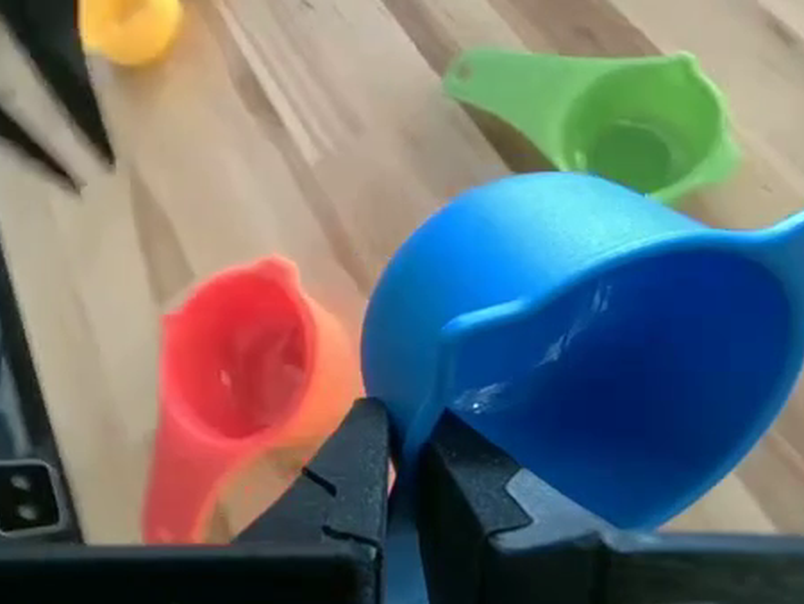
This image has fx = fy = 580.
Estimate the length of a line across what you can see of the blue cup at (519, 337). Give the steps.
Real size ≈ 7.9 cm
Opposite edges: (367, 314), (794, 381)
Size in the image = √((794 - 367)² + (381 - 314)²) = 432 px
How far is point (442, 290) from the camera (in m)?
0.096
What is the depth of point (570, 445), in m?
0.139
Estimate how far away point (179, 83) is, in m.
0.397
